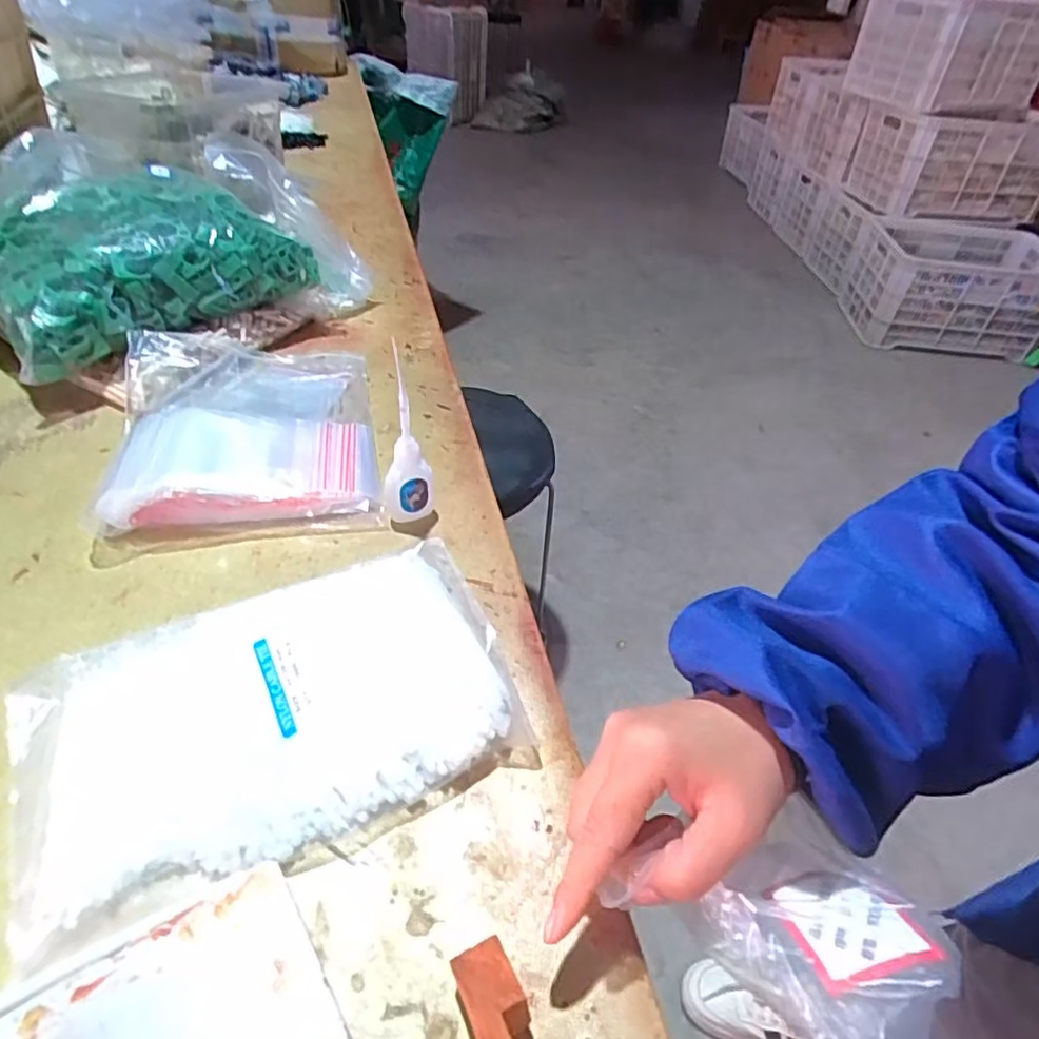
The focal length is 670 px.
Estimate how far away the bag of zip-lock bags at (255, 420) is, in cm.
51.8
